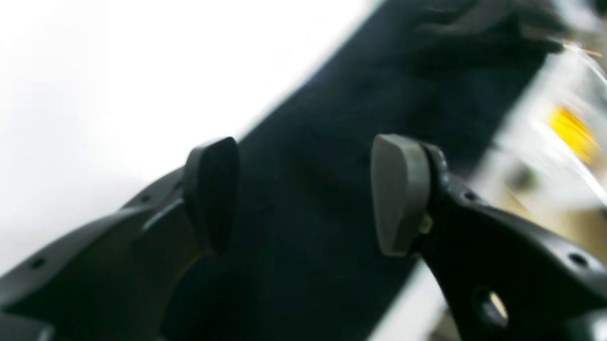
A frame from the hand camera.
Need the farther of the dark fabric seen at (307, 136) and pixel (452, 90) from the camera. pixel (452, 90)
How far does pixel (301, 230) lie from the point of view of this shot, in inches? about 9.0 in
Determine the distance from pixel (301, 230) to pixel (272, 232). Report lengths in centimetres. about 2.4 cm
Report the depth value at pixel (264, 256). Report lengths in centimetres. about 22.1 cm
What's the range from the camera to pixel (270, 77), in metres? about 0.244 m
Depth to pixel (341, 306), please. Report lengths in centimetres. about 22.3 cm
